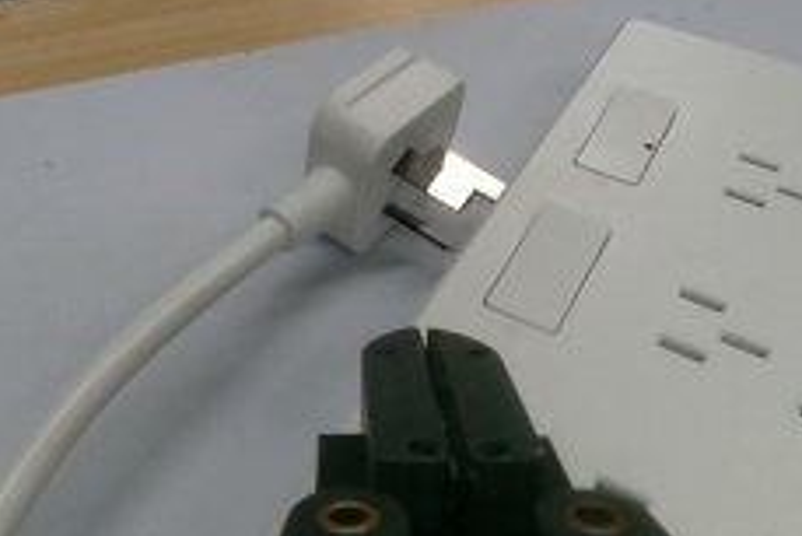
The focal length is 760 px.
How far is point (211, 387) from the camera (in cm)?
15.4
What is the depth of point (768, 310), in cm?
13.3
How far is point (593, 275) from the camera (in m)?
0.14
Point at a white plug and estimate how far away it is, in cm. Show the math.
Position in the image: (386, 117)
Opposite edges: (326, 234), (422, 59)
Span in pixels = √((422 − 326)² + (234 − 59)²) = 200 px
True span ≈ 4.3 cm
Depth = focal length × true span ÷ span in pixels = 760 × 4.3 ÷ 200 = 16.3 cm
